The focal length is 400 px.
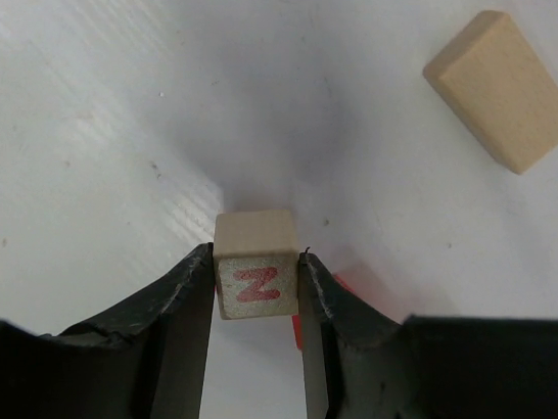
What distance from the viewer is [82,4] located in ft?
0.435

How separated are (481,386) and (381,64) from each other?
14.1cm

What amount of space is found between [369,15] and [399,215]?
0.086m

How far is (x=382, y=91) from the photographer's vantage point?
157 millimetres

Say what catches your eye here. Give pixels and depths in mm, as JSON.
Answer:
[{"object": "tan cube", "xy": [252, 232], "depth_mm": 146}, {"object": "desk", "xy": [68, 118], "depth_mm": 150}, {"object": "tan oblong block", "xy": [501, 91], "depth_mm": 146}]

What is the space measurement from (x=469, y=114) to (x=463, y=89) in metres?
0.012

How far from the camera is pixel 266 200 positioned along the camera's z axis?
0.574 ft

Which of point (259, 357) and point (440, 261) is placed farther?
point (259, 357)

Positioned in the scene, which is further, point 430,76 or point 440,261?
point 440,261

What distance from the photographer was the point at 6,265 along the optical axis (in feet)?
0.583

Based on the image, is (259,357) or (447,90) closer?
(447,90)

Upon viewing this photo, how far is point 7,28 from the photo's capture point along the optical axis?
0.134m

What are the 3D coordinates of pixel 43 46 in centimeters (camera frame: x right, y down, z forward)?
(-8.2, -5.7, 13.7)

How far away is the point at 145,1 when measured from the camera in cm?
13.4

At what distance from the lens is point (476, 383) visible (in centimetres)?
3.1

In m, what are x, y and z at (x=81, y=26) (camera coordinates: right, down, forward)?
(-0.068, -0.063, 0.135)

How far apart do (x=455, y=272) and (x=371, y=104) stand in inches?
4.03

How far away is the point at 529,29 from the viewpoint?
5.95 inches
